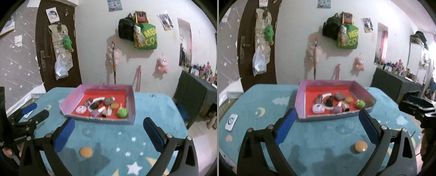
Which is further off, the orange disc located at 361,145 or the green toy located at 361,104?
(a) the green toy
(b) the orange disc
(a)
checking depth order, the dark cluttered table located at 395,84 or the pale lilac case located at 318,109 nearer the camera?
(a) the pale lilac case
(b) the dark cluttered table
(a)
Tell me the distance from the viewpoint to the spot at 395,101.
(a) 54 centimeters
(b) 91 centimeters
(b)
